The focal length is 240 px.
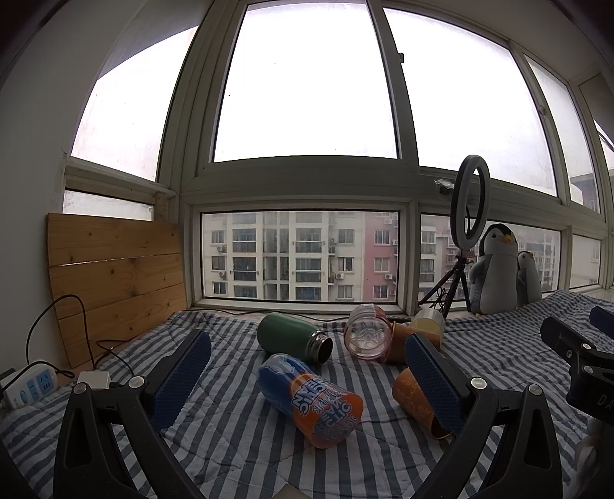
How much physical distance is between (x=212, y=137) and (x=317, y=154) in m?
0.356

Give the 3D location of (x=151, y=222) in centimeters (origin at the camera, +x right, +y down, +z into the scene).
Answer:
(-41.6, -10.2, 52.3)

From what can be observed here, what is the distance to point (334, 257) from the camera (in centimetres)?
71.2

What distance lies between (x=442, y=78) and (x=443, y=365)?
105.8 centimetres

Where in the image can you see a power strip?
[31, 388]

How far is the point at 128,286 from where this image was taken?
0.424m

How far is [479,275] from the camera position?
1.957 feet

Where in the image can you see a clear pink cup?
[367, 338]

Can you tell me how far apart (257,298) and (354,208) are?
16.18 inches

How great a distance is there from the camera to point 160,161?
1.988ft

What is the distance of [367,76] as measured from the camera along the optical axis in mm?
622

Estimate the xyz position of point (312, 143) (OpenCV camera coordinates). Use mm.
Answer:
(12, -358, 657)

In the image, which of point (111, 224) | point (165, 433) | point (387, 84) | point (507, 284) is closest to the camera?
point (165, 433)

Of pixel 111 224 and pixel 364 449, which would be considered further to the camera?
pixel 111 224

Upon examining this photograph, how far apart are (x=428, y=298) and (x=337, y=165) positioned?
47.8cm

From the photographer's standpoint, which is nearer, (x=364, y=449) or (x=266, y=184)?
(x=364, y=449)

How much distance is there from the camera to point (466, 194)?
1.395 feet

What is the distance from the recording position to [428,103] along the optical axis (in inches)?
24.93

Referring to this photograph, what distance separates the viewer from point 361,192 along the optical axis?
629 millimetres

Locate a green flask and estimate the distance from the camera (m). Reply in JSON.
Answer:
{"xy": [292, 340], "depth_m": 0.364}
